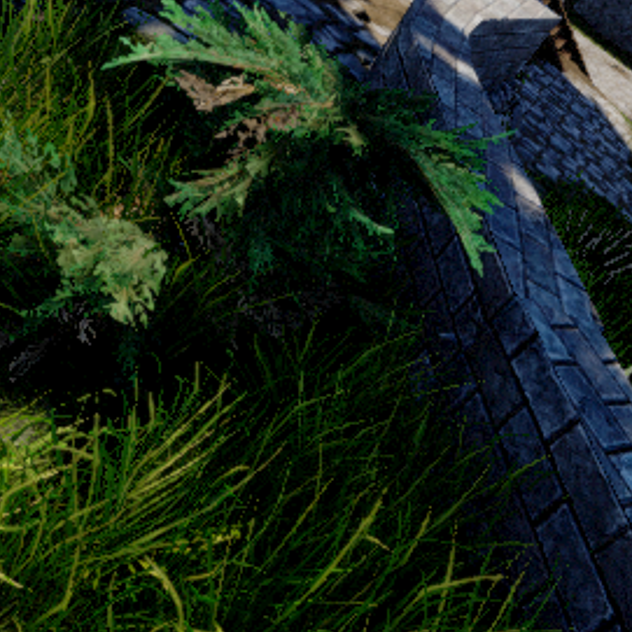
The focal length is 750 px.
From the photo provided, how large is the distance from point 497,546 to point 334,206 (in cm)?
140

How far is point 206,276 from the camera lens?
2.84 metres

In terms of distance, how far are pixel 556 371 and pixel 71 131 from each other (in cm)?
197

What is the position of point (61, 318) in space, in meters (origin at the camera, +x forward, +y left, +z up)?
(2.53, 0.84, 0.01)

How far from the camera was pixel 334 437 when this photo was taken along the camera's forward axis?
2.63m

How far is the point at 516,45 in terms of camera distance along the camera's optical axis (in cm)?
703

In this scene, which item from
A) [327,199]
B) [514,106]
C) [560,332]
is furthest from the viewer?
[514,106]

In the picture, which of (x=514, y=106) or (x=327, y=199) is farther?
(x=514, y=106)

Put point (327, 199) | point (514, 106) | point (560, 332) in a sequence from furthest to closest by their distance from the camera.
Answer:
point (514, 106), point (560, 332), point (327, 199)

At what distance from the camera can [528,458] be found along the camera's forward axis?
9.18 feet

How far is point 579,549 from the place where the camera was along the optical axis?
8.33 feet

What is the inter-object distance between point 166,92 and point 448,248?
1.67m

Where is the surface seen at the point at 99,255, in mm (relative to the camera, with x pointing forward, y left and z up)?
(2284, 655, 199)

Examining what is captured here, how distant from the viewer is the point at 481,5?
236 inches

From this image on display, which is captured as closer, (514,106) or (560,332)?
(560,332)

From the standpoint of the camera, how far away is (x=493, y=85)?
7521 mm

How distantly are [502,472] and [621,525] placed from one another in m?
0.55

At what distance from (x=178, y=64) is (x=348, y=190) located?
81 centimetres

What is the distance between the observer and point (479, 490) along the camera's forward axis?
2991mm

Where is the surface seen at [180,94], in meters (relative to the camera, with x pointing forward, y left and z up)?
(3.85, 0.72, 1.19)

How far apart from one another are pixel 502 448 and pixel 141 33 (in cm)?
289

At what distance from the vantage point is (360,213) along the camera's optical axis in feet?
7.59
